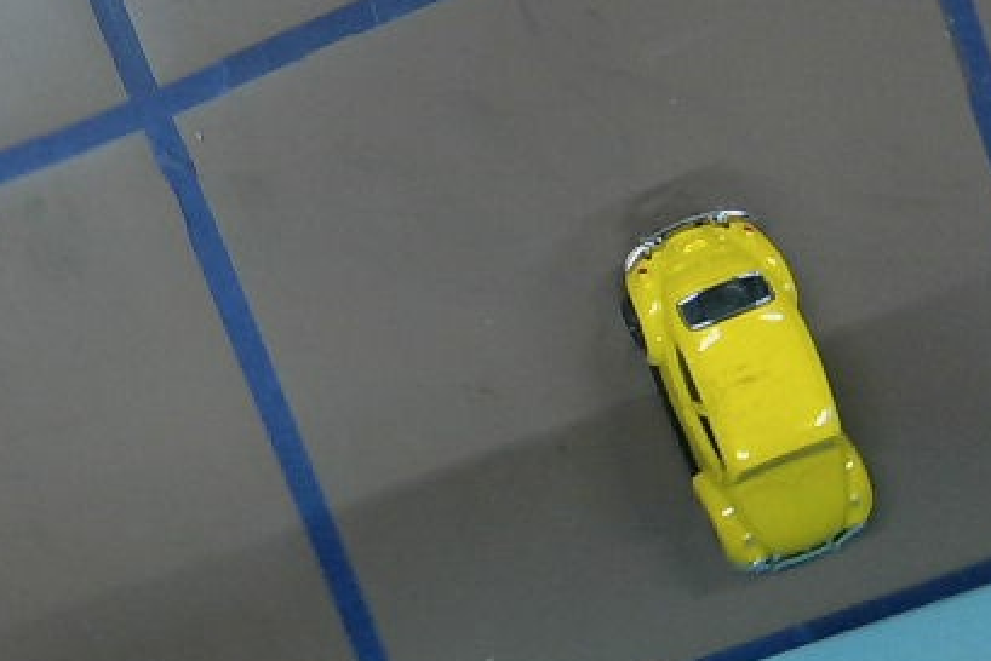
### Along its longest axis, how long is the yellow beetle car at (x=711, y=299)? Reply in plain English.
About 111 mm.

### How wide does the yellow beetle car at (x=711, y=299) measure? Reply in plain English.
45 mm wide.

